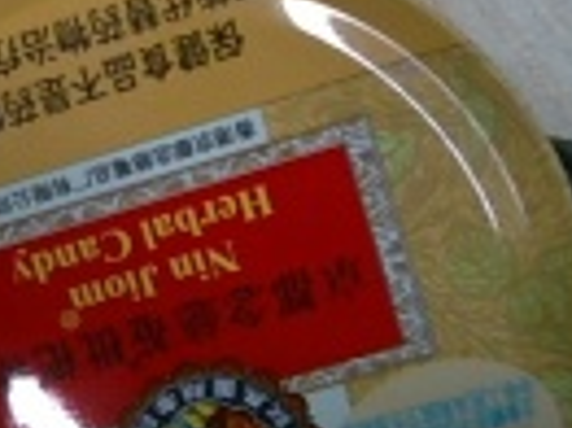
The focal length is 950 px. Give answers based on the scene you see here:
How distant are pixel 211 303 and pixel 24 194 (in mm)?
17

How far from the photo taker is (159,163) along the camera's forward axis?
80 mm

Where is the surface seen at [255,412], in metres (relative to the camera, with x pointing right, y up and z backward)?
(-0.003, -0.015, -0.074)

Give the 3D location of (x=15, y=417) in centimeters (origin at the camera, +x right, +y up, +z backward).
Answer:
(-2.0, -1.6, -7.1)

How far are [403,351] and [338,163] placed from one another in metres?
0.017

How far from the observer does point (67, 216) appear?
0.247 feet

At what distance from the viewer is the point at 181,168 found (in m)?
0.080

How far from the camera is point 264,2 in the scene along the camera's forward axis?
0.258ft

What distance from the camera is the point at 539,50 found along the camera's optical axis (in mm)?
106

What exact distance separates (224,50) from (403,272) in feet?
0.074

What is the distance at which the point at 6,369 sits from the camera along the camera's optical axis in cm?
7.0

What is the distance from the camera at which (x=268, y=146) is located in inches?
3.19

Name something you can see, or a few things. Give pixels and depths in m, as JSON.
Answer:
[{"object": "round golden candy tin", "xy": [194, 321], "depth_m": 0.072}]

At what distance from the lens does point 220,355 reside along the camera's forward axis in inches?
2.85
